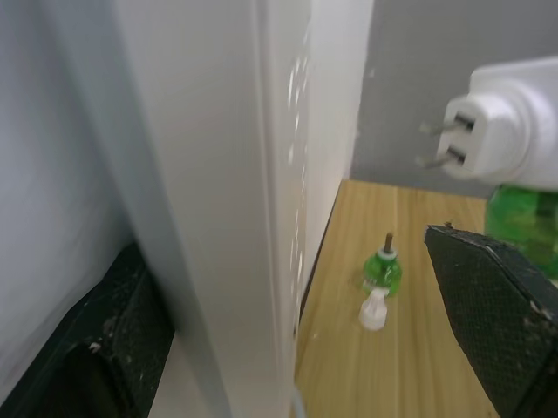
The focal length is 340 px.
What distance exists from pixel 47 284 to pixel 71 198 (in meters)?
0.017

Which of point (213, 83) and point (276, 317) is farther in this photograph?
point (276, 317)

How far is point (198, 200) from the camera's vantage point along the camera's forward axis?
0.202 ft

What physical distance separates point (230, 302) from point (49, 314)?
0.116 feet

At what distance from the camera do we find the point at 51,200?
0.211 feet

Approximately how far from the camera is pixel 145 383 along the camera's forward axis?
0.226 ft

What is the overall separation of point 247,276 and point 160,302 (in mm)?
21

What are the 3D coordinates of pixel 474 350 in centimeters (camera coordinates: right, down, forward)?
(4.3, 3.2, 7.5)

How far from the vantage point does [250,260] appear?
0.223 ft

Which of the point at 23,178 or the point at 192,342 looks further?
the point at 192,342

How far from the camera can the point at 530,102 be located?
11.9 centimetres

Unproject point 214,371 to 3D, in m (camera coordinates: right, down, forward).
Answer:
(-0.017, 0.044, 0.092)

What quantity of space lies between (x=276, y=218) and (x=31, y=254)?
4.5 cm

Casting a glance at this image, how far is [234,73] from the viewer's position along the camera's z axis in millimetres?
52

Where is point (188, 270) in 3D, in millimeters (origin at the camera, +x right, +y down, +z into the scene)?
(-18, 13, 70)

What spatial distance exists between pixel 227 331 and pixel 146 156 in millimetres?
45

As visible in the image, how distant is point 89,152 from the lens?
66 mm

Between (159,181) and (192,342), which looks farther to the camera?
(192,342)

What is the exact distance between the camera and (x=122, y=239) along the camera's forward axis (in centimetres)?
7.6

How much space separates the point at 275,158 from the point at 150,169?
0.072ft

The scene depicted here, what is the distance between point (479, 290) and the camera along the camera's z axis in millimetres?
73
